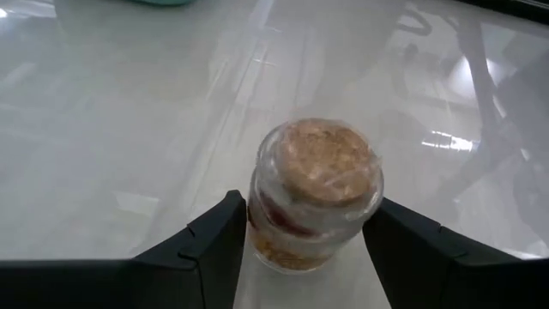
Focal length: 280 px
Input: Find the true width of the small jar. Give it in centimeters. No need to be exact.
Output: 4 centimetres
